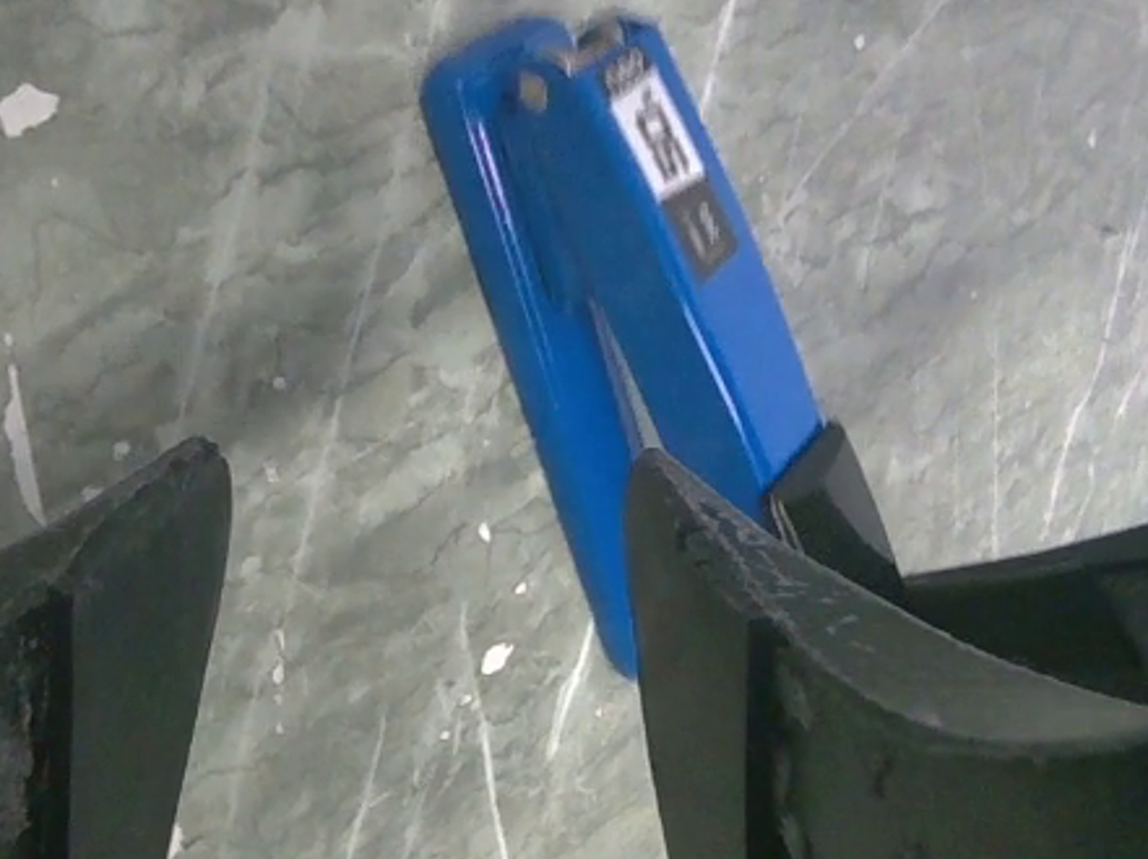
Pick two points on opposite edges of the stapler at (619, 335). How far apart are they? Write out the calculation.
Actual span ≈ 5.1 cm
Endpoints: (511, 372), (773, 283)
Span in the image = √((773 - 511)² + (372 - 283)²) = 277 px
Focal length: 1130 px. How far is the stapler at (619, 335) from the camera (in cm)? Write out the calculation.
Distance = focal length · actual span / span in the image = 1130 · 5.1 / 277 = 20.8 cm
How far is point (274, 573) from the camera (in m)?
0.198
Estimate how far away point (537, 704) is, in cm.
24.4
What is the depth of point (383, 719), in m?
0.218
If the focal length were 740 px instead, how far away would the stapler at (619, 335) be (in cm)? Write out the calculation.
Distance = focal length · actual span / span in the image = 740 · 5.1 / 277 = 13.6 cm
